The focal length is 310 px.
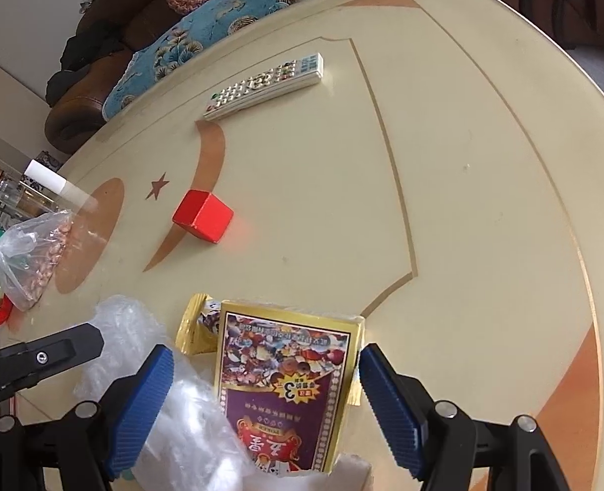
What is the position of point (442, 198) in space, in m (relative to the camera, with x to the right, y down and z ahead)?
(0.083, -0.028, 0.165)

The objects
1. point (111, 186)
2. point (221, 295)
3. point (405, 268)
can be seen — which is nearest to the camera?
point (405, 268)

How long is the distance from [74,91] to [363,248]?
151.4 cm

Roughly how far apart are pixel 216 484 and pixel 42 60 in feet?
8.953

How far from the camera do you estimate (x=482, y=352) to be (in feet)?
0.399

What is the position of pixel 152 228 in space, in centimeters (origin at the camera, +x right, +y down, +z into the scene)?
(-14.9, -1.9, 28.2)

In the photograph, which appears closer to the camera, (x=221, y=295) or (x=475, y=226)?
(x=475, y=226)

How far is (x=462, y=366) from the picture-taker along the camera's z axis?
4.85 inches

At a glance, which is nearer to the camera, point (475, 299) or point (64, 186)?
point (475, 299)

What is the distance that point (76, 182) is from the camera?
0.529 m

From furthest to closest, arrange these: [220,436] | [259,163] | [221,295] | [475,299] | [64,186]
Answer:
[64,186]
[259,163]
[221,295]
[475,299]
[220,436]

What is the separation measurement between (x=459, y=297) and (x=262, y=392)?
10.4 centimetres

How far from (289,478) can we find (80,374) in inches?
10.73

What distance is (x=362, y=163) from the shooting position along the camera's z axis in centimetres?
20.2

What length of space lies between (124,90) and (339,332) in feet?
4.181

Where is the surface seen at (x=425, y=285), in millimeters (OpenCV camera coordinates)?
(65, 20, 149)

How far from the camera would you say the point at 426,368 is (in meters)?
0.131

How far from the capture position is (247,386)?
116mm

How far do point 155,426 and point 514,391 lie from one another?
0.158 metres

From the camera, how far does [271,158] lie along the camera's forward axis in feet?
0.807

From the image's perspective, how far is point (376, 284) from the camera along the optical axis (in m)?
0.162

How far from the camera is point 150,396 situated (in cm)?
8.5
